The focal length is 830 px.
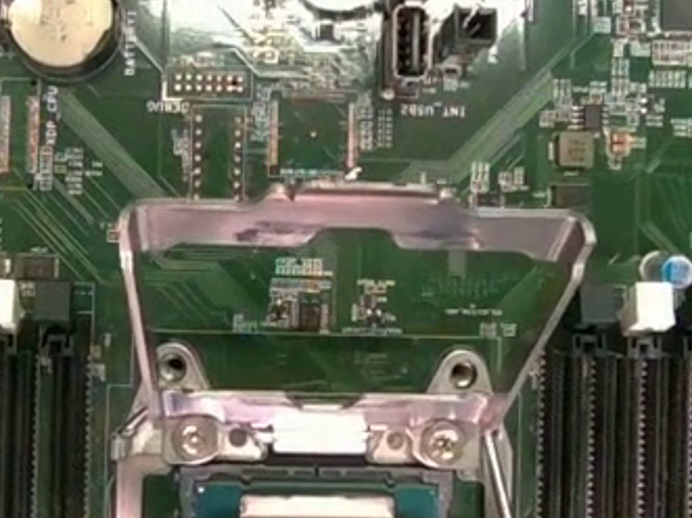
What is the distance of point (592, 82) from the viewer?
16.9 centimetres

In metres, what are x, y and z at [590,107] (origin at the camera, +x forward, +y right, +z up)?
(0.168, 0.048, 0.030)

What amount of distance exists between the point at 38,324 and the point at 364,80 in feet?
0.26

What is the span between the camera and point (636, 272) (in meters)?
0.17

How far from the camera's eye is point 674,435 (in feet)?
0.54

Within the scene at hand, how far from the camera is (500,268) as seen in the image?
0.545ft

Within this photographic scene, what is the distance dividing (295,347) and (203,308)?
0.064 ft

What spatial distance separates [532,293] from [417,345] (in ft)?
0.08

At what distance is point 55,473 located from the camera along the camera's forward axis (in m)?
0.15

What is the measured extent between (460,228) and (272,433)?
54 mm

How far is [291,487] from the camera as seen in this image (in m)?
0.15

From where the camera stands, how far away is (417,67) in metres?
0.15

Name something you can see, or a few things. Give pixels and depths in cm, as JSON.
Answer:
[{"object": "green motherboard", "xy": [293, 118], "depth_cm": 16.2}]

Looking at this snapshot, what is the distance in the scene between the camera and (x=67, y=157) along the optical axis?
15.7 cm

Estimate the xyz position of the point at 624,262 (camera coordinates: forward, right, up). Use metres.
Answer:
(0.169, 0.054, -0.001)
